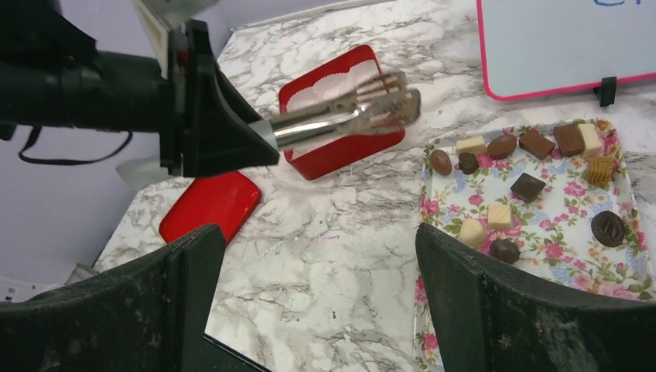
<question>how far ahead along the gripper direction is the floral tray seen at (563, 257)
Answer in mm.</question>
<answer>Approx. 85 millimeters.</answer>
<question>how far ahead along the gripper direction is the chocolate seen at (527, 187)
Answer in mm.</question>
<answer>Approx. 161 millimeters.</answer>
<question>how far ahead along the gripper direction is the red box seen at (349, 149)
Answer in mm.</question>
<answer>Approx. 289 millimeters.</answer>
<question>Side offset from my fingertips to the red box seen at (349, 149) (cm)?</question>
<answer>Right 3.5 centimeters.</answer>
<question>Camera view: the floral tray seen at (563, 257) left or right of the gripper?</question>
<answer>Right.</answer>
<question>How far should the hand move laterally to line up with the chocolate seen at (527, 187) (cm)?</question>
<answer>Right 22.9 centimeters.</answer>
